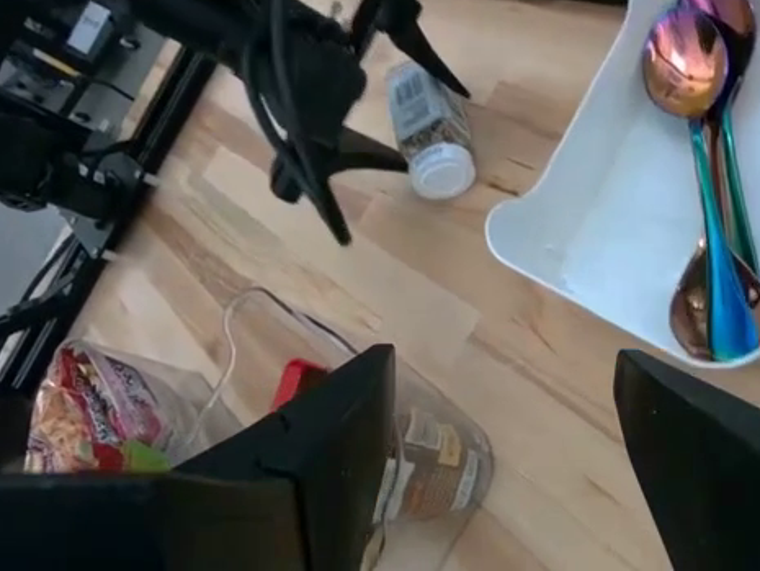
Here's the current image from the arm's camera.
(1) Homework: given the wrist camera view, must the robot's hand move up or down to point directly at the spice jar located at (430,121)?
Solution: up
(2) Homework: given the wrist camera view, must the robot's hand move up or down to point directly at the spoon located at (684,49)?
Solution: up
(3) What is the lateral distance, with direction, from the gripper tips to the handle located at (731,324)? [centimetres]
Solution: right 10.4 centimetres
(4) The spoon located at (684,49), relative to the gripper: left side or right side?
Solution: right
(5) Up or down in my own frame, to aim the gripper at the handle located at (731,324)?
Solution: down
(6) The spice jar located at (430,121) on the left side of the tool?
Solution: yes
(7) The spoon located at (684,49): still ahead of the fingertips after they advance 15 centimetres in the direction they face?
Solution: yes
